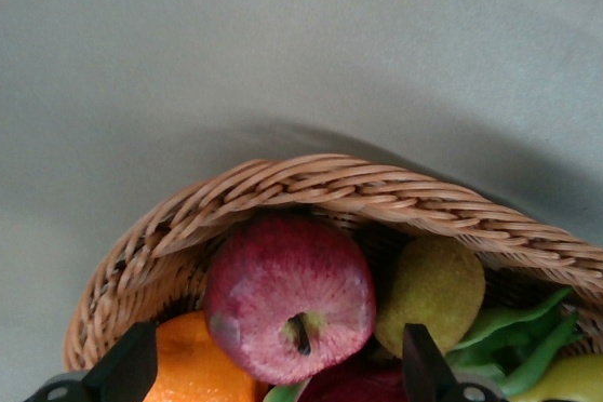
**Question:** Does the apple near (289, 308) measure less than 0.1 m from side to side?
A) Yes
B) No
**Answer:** A

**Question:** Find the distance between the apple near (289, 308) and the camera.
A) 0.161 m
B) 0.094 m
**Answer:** A

